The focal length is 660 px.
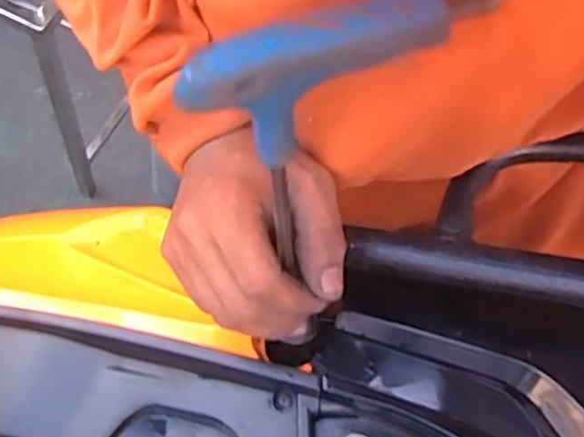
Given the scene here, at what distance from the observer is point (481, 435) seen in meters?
0.354

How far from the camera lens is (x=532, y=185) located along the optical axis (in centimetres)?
40.4

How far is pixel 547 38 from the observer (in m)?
0.213

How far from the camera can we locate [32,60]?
1.358 meters

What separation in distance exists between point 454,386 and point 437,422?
21 millimetres

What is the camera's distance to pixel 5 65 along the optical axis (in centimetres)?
134.8

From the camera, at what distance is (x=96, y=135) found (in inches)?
46.39

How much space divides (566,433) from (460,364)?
2.15 inches

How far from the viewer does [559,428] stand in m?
0.340

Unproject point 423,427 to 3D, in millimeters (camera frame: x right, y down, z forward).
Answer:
(65, 109, 360)

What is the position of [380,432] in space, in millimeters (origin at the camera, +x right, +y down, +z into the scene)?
(44, 114, 362)

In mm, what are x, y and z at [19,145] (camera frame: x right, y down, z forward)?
(-569, -155, 1295)

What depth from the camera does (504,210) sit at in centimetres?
41.6

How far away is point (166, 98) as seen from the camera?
1.152 ft

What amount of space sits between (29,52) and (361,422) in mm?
1257
